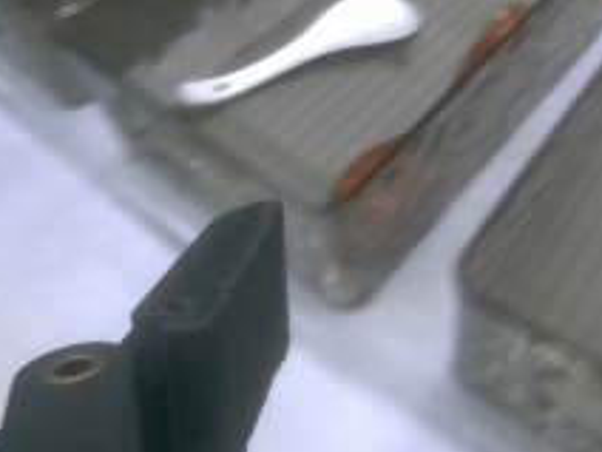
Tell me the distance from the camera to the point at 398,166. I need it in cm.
~20.4 cm
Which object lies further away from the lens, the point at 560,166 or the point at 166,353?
the point at 560,166
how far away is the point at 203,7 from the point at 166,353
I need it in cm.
~27.9 cm
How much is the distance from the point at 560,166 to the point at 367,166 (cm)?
~8.5 cm
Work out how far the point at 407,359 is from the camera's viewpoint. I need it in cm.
~24.0 cm
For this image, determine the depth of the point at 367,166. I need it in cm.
~27.4 cm
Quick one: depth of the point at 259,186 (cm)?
~21.0 cm
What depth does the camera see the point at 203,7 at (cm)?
~31.7 cm
